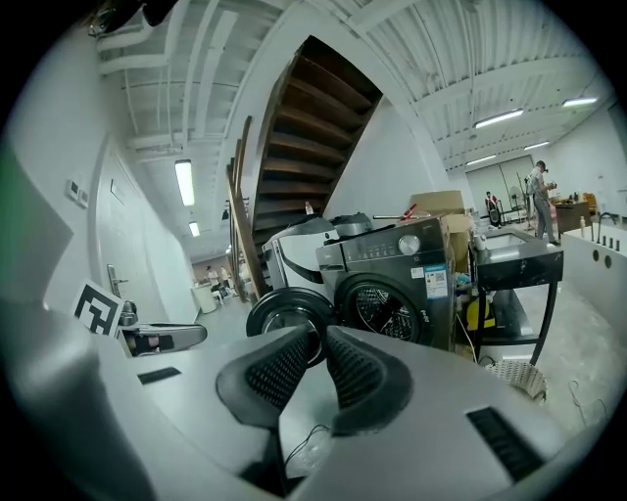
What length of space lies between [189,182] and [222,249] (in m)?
3.24

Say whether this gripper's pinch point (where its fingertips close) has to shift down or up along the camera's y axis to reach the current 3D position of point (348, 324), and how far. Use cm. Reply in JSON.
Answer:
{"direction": "down", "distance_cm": 35.4}

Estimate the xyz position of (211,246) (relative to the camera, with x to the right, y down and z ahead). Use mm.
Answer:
(-3504, -221, 4380)

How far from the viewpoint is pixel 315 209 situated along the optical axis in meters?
2.50

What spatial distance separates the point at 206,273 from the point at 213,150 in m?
3.98

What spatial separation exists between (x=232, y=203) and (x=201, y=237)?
3.41 meters

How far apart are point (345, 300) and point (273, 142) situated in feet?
5.24

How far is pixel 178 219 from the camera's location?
3119 mm

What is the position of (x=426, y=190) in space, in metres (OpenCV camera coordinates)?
(1.401, -0.788, 1.528)

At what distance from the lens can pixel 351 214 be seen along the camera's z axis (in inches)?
88.84

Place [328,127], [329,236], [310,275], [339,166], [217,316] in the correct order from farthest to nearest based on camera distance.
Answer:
[217,316] → [339,166] → [328,127] → [329,236] → [310,275]

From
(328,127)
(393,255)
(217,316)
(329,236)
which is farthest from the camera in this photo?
(217,316)

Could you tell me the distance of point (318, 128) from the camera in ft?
4.77

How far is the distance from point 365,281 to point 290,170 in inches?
63.87

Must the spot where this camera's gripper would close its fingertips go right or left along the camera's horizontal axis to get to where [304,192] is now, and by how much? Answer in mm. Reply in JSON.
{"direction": "left", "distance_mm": 157}

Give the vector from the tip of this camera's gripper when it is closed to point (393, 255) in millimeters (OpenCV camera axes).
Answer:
(295, -41, 404)

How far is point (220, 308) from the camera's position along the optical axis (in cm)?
355.2

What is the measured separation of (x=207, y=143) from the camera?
1.58 metres

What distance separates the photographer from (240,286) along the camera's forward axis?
11.445ft

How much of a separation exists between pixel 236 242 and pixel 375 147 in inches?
109.48

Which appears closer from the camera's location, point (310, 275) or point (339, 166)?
point (310, 275)

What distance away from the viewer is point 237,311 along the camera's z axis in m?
3.08

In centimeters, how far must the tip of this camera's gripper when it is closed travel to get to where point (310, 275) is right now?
104.3

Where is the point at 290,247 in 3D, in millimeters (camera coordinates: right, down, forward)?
(-202, -45, 1189)

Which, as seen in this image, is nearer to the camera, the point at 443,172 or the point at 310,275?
the point at 310,275

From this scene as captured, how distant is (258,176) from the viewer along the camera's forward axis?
146.1 cm

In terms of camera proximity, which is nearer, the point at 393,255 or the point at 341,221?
the point at 393,255
